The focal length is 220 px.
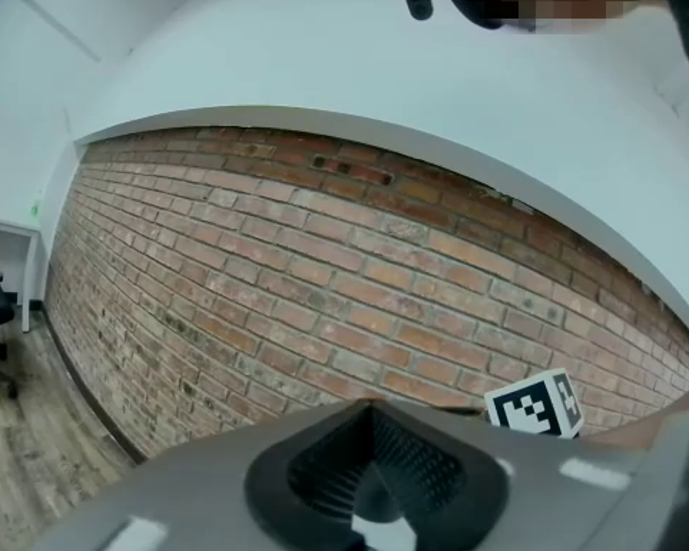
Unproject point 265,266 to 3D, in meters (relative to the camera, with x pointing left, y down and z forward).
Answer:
(0.202, -0.024, 0.552)

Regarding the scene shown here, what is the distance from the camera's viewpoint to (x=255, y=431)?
0.07 m

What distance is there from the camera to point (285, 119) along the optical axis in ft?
1.66

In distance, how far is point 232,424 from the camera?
51.3 centimetres

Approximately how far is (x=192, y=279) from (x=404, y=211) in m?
0.62

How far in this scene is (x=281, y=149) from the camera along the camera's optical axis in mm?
598

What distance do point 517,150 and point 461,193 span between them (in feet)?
0.56

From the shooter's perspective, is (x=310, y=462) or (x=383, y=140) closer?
(x=310, y=462)

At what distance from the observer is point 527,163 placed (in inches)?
13.01

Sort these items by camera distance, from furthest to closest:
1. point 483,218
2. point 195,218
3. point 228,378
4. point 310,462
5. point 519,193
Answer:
1. point 195,218
2. point 228,378
3. point 483,218
4. point 519,193
5. point 310,462

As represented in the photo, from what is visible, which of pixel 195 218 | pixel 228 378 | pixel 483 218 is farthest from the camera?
pixel 195 218

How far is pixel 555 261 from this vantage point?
1.365 ft

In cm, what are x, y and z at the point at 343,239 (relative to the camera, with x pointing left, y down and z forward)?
(0.4, -8.7, 52.4)

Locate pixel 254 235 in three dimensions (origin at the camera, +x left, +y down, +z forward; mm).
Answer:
(242, -109, 572)

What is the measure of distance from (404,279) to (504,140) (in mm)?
378

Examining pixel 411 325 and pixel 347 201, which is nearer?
pixel 411 325

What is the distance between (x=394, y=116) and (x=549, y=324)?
613mm

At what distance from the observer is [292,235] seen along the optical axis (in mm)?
550

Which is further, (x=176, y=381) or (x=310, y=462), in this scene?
(x=176, y=381)

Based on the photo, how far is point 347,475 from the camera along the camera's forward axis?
7.4 cm

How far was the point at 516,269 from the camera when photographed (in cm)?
43.6

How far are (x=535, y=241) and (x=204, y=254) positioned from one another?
0.91 meters

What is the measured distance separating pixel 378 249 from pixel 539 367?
0.51m
